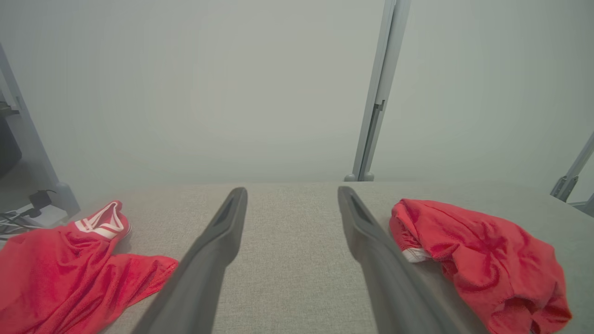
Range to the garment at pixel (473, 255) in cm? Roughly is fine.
25 cm.
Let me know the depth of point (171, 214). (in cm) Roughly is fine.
39 cm.
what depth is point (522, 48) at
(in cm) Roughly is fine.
69 cm.
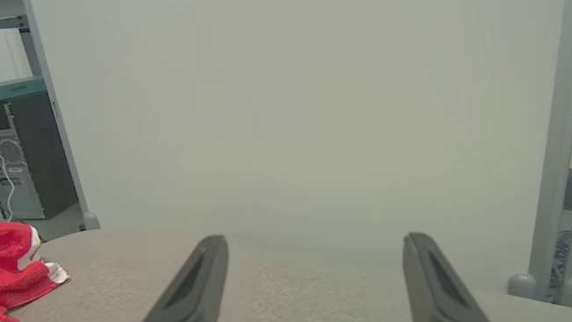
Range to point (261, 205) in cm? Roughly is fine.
84 cm.
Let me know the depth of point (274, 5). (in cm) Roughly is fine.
71 cm.
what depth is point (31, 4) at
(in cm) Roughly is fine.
96 cm.
